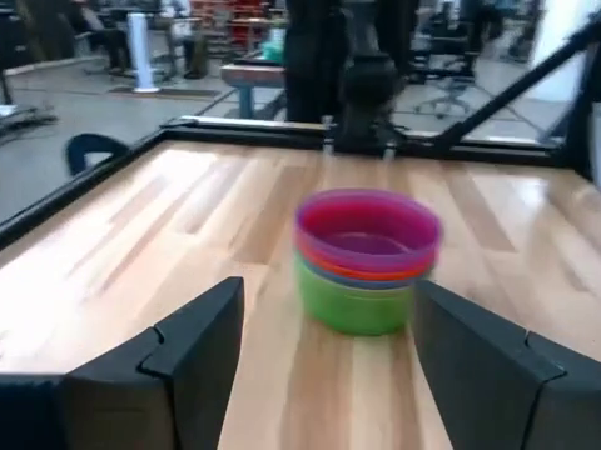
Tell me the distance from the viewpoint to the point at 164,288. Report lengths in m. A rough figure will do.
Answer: 0.37 m
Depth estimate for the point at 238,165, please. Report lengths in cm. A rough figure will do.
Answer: 66 cm
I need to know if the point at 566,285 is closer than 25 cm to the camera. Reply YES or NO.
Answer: NO
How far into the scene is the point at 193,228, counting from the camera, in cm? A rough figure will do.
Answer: 47 cm
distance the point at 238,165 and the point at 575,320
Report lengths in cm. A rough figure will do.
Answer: 49 cm
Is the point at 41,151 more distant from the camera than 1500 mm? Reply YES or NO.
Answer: YES
